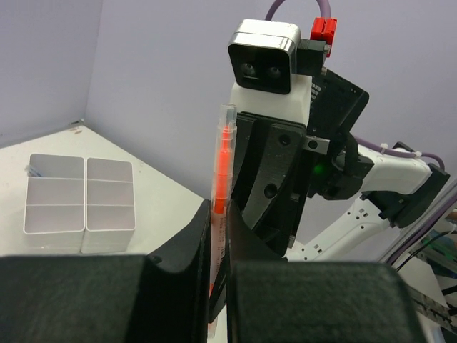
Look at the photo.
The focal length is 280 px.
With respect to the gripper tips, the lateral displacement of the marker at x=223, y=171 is 0.4 centimetres to the right.
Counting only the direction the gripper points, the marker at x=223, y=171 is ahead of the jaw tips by 0.9 centimetres.
